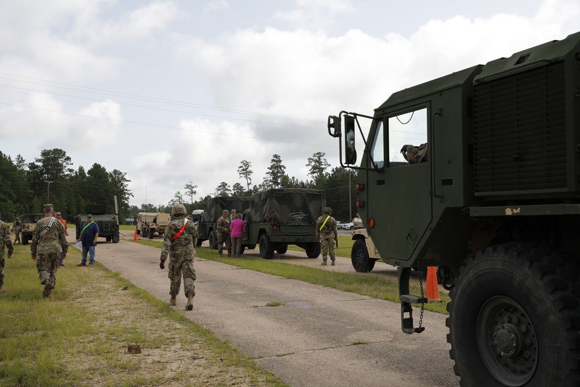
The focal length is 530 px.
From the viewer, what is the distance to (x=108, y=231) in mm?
32094

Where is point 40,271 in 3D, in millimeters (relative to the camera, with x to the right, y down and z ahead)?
(-5029, 1577, 10617)

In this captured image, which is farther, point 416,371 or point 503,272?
point 416,371

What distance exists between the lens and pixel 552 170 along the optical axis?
3711 mm

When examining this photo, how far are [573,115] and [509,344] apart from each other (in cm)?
163

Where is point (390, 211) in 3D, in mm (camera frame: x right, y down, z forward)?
(1032, 185, 5438)

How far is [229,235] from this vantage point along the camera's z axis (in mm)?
21734

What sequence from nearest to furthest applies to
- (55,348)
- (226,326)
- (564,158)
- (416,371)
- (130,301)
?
(564,158), (416,371), (55,348), (226,326), (130,301)

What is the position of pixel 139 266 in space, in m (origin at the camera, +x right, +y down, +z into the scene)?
(-4.96, 2.41, 17.38)

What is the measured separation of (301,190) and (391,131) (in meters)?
14.9

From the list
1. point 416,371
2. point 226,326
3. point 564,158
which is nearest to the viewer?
point 564,158

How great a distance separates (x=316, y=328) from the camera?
744 cm

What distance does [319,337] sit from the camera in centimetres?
691

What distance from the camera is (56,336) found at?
6934 millimetres

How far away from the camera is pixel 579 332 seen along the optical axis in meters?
3.19

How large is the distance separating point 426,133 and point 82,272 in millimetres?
13412

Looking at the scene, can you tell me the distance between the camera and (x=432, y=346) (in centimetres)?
634

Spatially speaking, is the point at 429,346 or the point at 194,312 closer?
the point at 429,346

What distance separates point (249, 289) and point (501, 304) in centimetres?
836

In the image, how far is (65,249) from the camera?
11250mm

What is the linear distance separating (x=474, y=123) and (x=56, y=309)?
765 cm

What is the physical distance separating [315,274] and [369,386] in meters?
9.08

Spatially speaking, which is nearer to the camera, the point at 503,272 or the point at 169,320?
the point at 503,272
